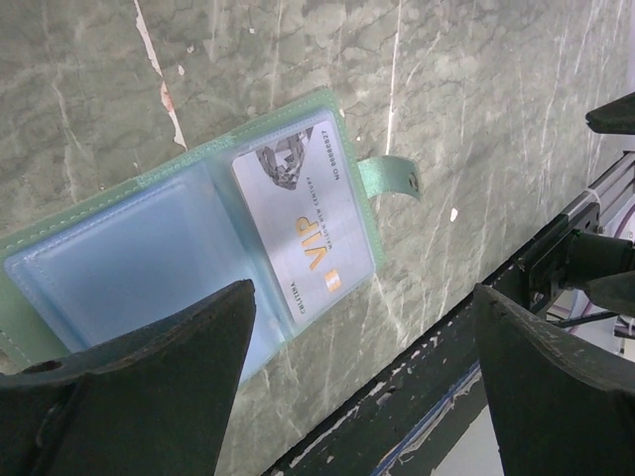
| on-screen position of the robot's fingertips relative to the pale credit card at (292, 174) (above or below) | below |
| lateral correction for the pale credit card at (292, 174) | left |
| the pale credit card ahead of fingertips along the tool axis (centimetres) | 6.4 |
